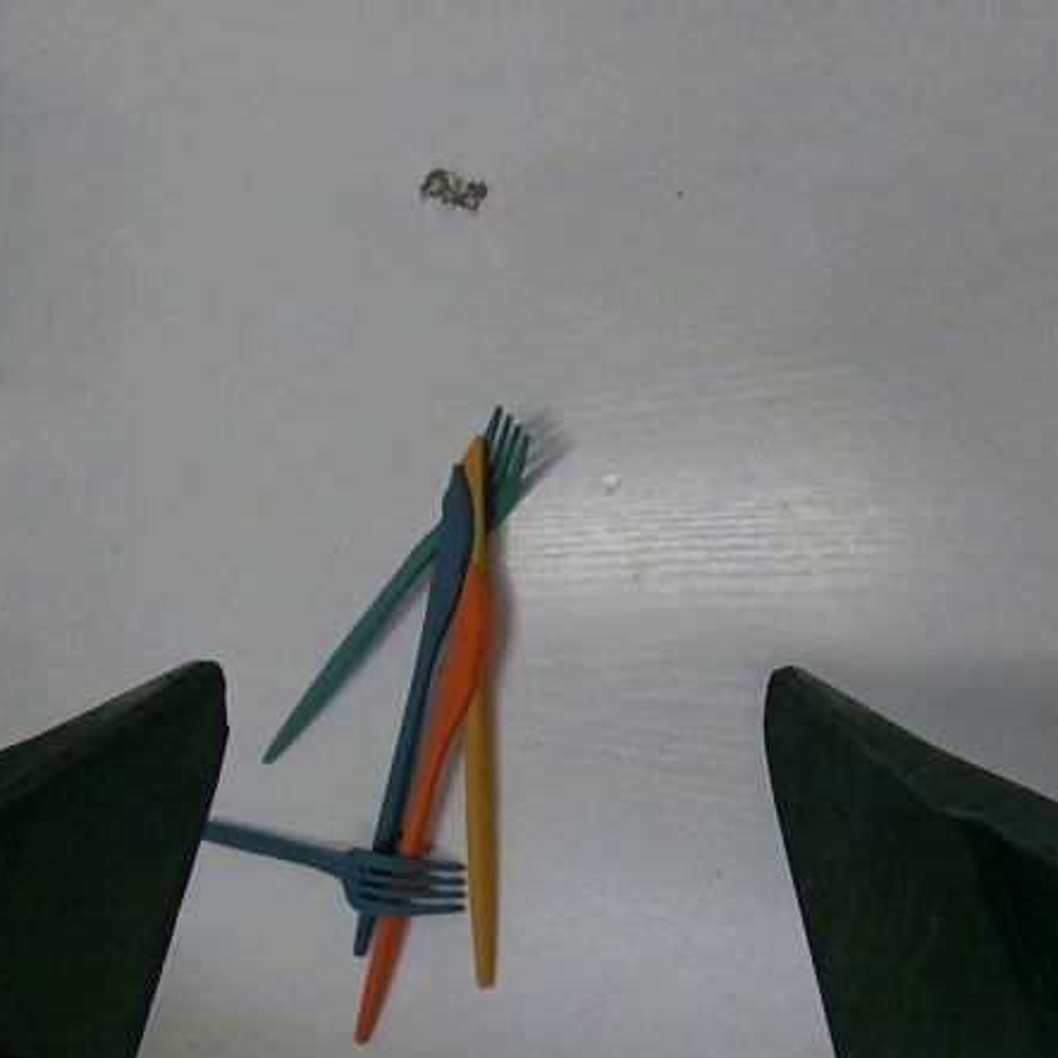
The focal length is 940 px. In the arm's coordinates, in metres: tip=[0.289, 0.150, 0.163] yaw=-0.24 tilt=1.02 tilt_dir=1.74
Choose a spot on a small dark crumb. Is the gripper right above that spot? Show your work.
Small dark crumb: pixel (454, 187)
Where the gripper would land: (779, 645)
Offset right in the image ≈ -0.113 m
Offset up in the image ≈ 0.158 m
Image right, in the arm's axes = (cos(yaw), sin(yaw)) = (cos(-0.24), sin(-0.24)) = (0.971, -0.238)
Image up, in the arm's axes = (-sin(yaw), cos(yaw)) = (0.238, 0.971)
Move = offset right × image right + offset up × image up = -0.113 × (0.971, -0.238) + 0.158 × (0.238, 0.971) = (-0.072, 0.180) m
New position = tip + move = (0.289, 0.150) + (-0.072, 0.180) = (0.217, 0.330) m
Distance to move = √((-0.072)² + 0.180²) = 0.194 m
Lined up (within 0.02 m)? 0.194 ≥ 0.02, so no
